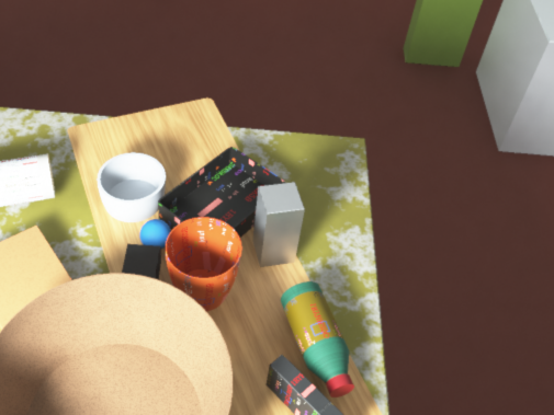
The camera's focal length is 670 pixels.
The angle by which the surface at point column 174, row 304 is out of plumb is 11 degrees.
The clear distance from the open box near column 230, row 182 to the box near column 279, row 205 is 16 millimeters.
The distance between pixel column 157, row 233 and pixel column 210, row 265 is 83 millimeters.
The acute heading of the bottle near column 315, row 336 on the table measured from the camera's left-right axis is 71 degrees.
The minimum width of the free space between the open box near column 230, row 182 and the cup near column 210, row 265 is 10 millimeters.
